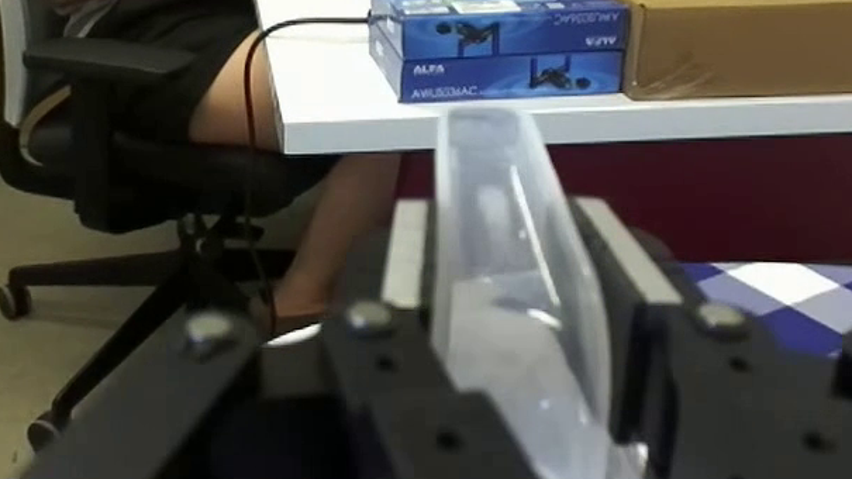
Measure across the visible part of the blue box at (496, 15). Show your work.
Physical size ≈ 20.8 cm
Edges: (372, 20), (627, 10)
Size in pixels = √((627 - 372)² + (20 - 10)²) = 255 px
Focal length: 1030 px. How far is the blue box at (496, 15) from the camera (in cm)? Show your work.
Distance from the camera = focal length · physical size / size in pixels = 1030 · 20.8 / 255 = 84.0 cm
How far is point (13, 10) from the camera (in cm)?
130.9
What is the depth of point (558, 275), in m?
0.157
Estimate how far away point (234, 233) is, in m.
1.678
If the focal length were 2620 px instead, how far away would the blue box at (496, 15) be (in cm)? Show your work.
Distance from the camera = focal length · physical size / size in pixels = 2620 · 20.8 / 255 = 213.7 cm
